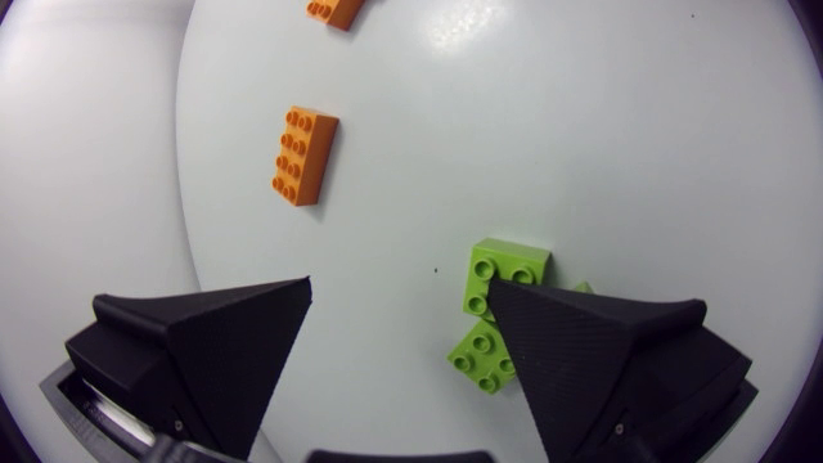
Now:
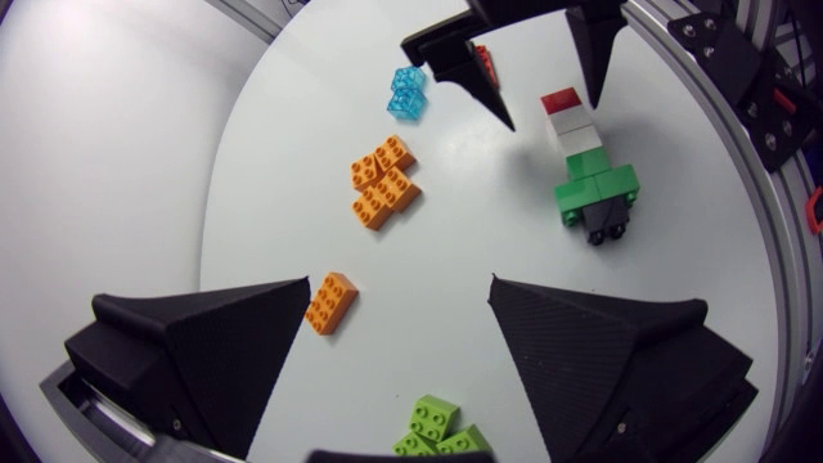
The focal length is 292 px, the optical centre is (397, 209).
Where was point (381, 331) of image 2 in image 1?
[384, 162]
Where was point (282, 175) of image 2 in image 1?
[232, 54]
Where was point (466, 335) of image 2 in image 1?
[530, 113]
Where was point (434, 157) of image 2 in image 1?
out of view
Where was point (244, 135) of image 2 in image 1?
[196, 52]
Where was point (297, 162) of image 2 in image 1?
[246, 30]
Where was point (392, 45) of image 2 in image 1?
out of view
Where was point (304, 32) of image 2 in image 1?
out of view
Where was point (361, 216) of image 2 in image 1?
[320, 14]
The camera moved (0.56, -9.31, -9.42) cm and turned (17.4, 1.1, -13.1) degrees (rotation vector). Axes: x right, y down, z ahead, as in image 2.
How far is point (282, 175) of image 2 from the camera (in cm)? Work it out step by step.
Match in image 1: (232, 54)
Lens distortion: too large to triangulate
Depth by eye ~ 43.8 cm
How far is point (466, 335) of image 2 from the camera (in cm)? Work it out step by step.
Match in image 1: (530, 113)
Lens distortion: too large to triangulate
Depth by eye ~ 21.5 cm
